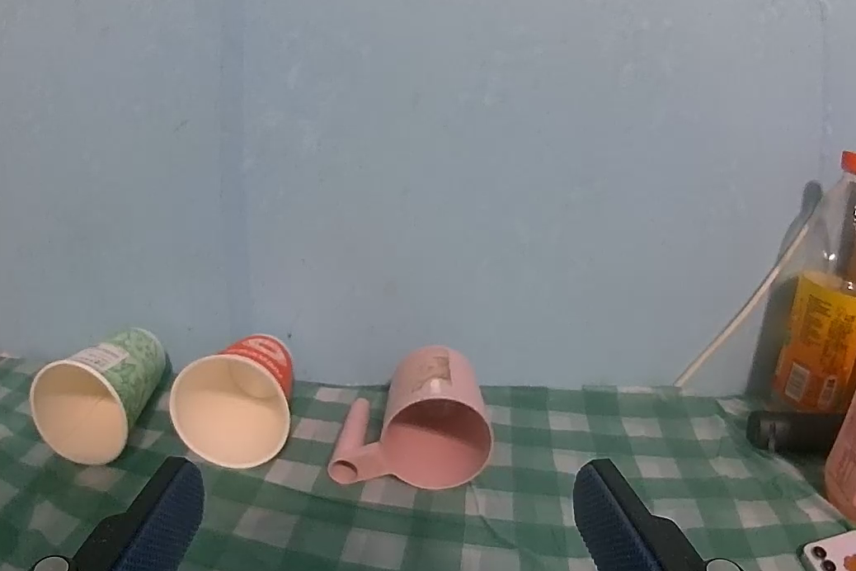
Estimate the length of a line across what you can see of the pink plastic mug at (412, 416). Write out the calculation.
Physical size ≈ 9.8 cm
Opposite edges: (408, 484), (417, 350)
Size in pixels = sqrt((417 - 408)^2 + (484 - 350)^2) = 134 px
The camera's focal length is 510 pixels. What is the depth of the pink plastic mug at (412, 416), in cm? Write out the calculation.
Depth = focal length * physical size / size in pixels = 510 * 9.8 / 134 = 37.3 cm
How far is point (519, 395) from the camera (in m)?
0.447
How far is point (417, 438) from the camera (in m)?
0.363
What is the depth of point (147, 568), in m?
0.076
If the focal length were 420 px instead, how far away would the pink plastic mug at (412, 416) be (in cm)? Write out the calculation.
Depth = focal length * physical size / size in pixels = 420 * 9.8 / 134 = 30.7 cm
